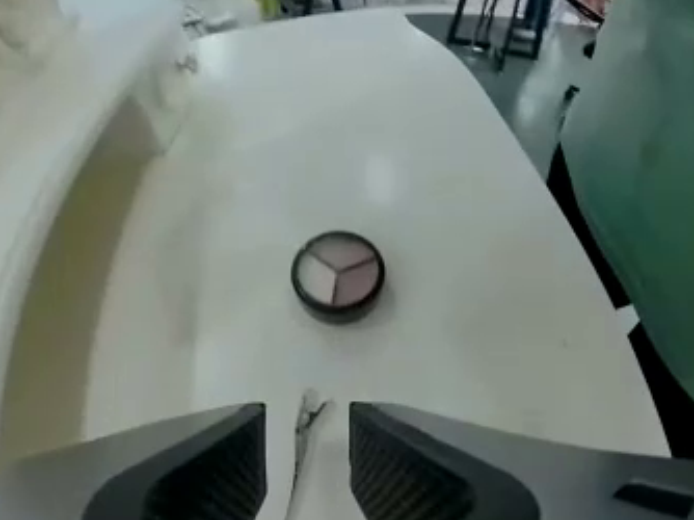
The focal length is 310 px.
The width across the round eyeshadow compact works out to 48 mm.
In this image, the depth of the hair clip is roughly 130 mm.
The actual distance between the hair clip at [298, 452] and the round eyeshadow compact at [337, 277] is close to 87 mm.
